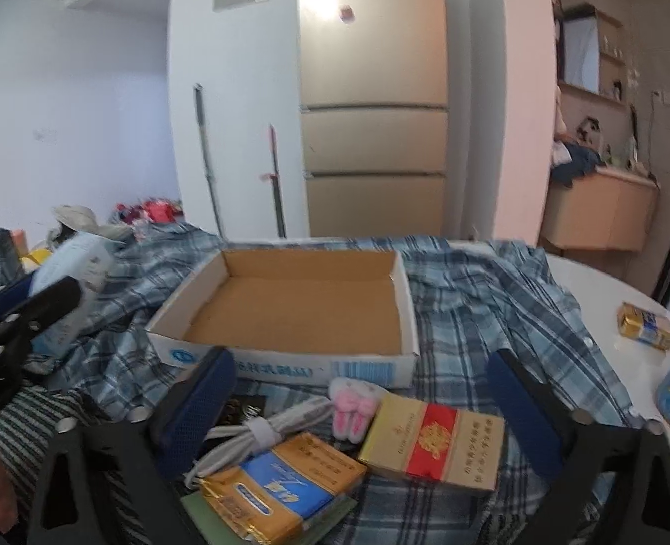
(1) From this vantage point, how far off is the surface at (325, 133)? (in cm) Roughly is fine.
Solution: Around 101 centimeters.
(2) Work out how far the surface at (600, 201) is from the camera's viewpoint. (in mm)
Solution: Around 995 millimeters.
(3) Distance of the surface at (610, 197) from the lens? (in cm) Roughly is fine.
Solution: Around 97 centimeters.
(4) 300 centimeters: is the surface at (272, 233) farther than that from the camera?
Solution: No.
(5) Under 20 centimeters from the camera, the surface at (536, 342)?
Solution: No.
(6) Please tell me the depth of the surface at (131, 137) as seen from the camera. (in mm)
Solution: Around 2417 millimeters.
